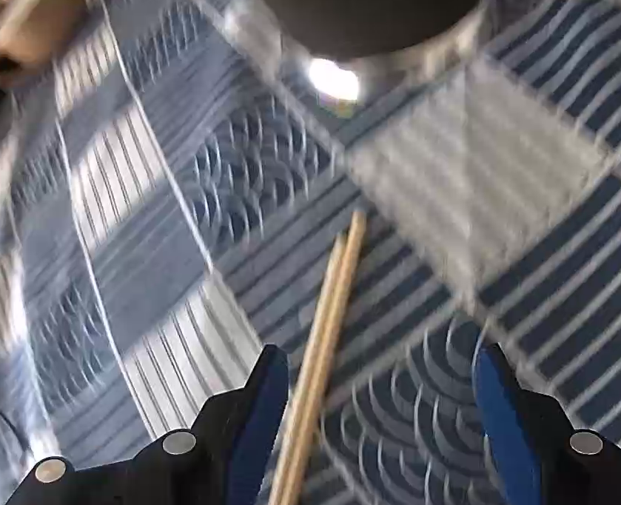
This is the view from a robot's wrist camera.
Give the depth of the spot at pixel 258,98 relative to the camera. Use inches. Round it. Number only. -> 9
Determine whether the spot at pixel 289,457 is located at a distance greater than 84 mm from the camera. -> Yes.
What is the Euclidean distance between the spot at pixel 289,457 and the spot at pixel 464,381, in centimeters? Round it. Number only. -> 7
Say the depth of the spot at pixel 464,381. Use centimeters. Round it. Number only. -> 14
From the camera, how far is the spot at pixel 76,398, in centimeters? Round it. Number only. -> 22
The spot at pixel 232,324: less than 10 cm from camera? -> No.
